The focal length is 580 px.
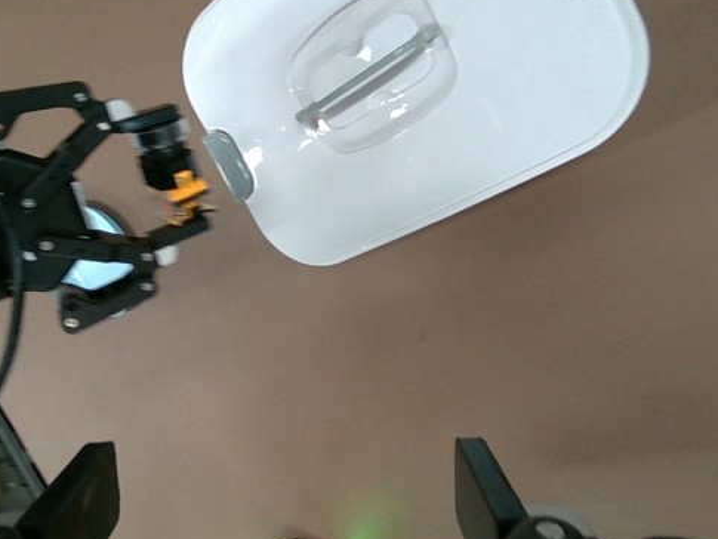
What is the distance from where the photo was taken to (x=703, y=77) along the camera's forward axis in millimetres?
457

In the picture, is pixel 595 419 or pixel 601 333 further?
pixel 595 419

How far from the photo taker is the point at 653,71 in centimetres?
46.9

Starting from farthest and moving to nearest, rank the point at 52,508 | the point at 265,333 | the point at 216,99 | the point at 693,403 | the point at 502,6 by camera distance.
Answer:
the point at 265,333, the point at 693,403, the point at 216,99, the point at 502,6, the point at 52,508

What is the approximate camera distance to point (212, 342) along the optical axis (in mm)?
834

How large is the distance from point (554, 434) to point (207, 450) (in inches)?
22.02

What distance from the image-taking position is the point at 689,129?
475 millimetres

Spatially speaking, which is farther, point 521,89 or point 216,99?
point 216,99

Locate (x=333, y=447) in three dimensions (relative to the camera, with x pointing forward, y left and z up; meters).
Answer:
(0.798, 0.036, -0.245)

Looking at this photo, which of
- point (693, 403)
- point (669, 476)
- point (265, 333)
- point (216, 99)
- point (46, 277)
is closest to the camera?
point (46, 277)

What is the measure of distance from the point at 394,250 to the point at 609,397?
0.861 ft

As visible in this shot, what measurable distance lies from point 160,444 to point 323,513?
0.327 m

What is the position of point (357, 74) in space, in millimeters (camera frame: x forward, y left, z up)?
(418, 1, 144)

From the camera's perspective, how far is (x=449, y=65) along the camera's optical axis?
1.271 feet

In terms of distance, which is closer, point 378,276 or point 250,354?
point 378,276

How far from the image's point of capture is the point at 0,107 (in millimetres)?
293

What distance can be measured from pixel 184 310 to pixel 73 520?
2.429 feet

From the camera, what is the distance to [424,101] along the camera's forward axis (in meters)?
0.404

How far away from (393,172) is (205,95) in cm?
18.2

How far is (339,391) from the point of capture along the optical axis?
0.755 meters

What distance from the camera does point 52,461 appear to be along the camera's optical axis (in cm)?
121.1

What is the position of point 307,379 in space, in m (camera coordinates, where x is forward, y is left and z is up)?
(0.774, 0.071, -0.147)

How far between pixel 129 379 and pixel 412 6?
81.1 centimetres
